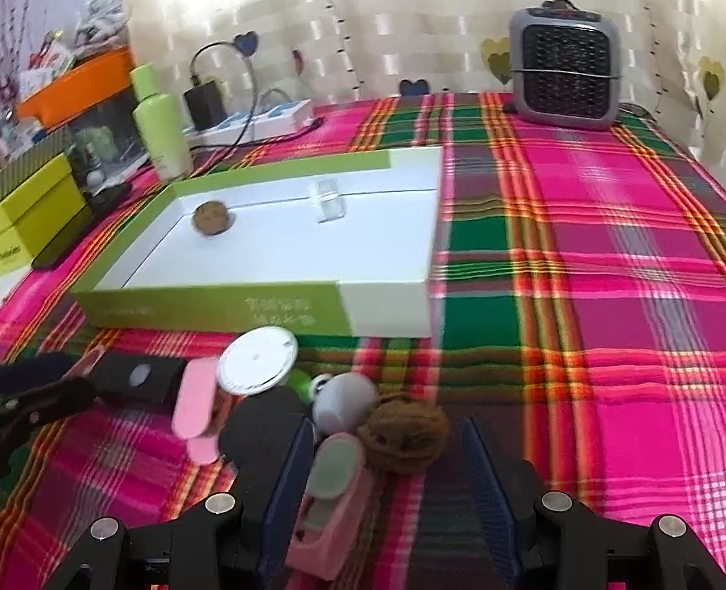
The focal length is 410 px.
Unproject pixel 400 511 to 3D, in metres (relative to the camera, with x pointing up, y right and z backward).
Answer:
(-0.076, 0.012, -0.127)

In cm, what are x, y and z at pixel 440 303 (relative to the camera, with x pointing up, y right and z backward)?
(-0.4, 3.9, -20.0)

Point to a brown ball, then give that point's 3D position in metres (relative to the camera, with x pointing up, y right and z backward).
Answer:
(213, 219), at (0.059, -0.114, -0.292)

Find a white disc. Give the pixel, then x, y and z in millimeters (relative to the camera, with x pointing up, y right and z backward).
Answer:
(258, 363), at (-26, -41, -152)

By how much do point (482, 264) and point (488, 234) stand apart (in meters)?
0.030

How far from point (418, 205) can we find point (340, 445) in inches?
7.46

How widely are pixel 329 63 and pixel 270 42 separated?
11.3 cm

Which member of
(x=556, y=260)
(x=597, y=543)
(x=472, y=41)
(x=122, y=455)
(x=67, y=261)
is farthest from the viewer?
(x=472, y=41)

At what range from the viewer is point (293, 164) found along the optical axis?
296 millimetres

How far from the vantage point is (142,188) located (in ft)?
1.532

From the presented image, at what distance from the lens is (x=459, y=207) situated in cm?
26.7

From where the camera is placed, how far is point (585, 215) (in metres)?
0.238

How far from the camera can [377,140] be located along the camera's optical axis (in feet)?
1.313

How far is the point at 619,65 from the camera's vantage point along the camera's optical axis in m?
0.299

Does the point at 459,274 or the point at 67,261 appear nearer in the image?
the point at 459,274

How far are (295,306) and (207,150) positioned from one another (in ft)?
1.398

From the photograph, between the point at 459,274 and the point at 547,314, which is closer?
the point at 547,314

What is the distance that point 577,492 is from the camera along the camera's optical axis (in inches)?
4.55

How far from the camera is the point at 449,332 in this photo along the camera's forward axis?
7.28 inches
